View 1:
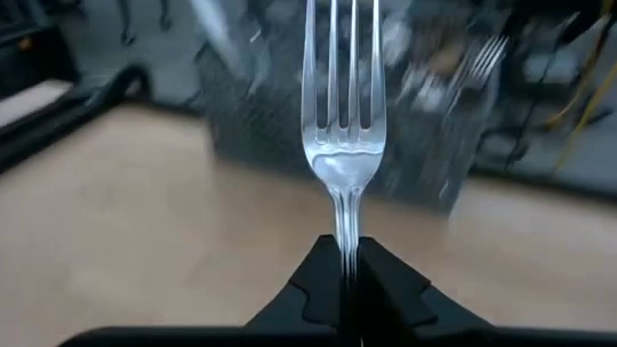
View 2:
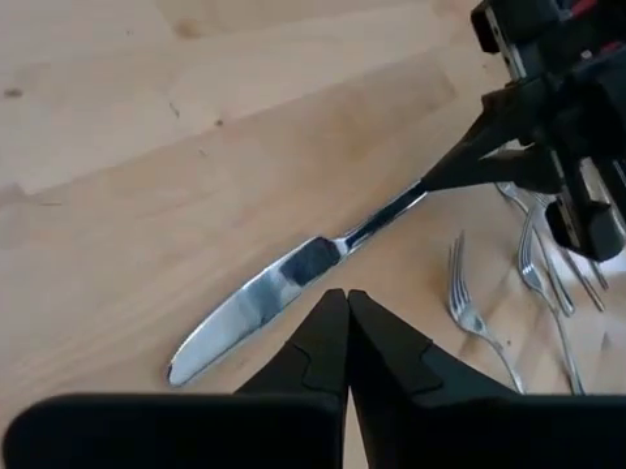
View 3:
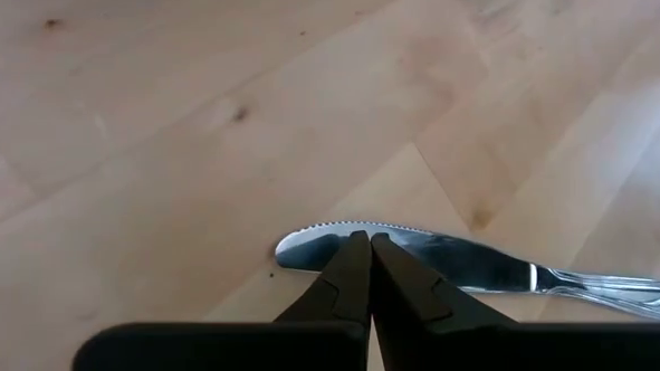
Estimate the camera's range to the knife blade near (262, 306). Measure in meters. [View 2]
about 0.194 m
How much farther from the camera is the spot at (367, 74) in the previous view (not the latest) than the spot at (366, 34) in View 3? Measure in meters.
0.173 m
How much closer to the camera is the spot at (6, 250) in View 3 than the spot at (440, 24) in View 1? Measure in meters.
0.296 m
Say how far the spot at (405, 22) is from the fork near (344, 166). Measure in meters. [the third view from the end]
about 0.326 m
